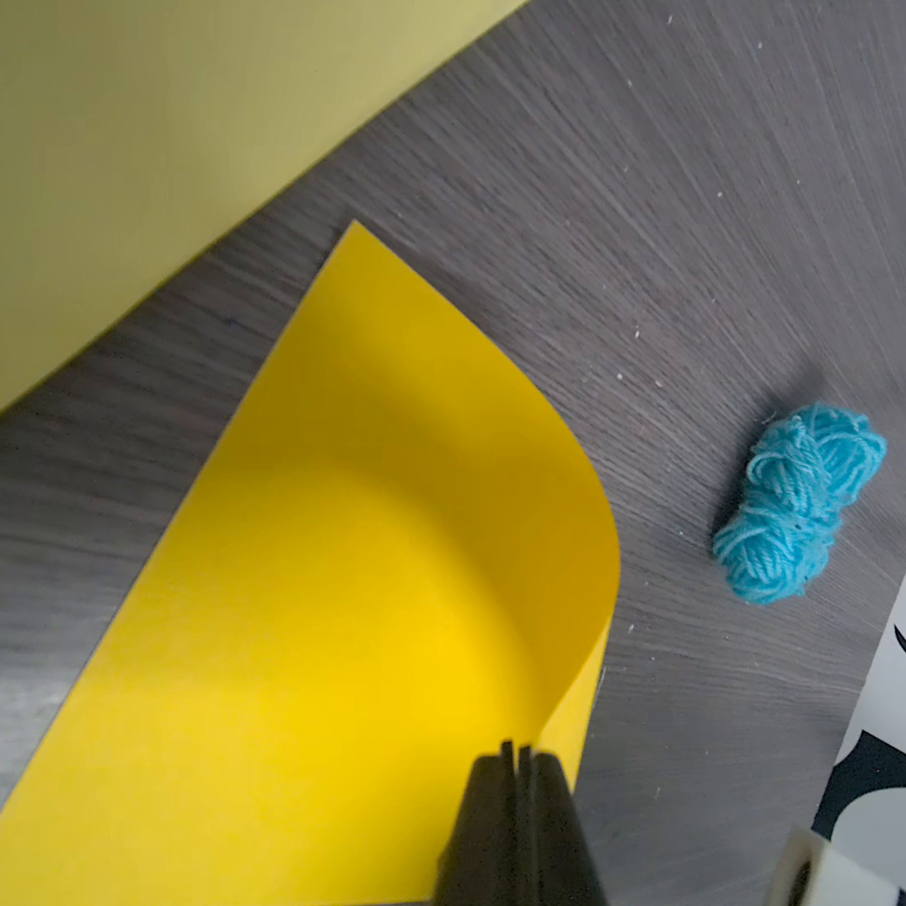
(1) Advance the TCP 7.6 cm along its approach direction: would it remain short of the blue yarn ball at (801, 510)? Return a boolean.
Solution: true
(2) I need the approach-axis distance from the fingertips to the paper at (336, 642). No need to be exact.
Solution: The paper at (336, 642) is 0.04 m ahead.
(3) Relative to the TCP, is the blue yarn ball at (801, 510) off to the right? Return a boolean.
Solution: true
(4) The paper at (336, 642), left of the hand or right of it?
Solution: My answer: left.
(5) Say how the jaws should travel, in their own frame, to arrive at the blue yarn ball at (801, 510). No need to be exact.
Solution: Move the gripper 0.12 m right, 0.03 m down and 0.14 m forward.
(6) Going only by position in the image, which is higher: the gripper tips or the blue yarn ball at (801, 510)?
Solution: The blue yarn ball at (801, 510) is higher in the image.
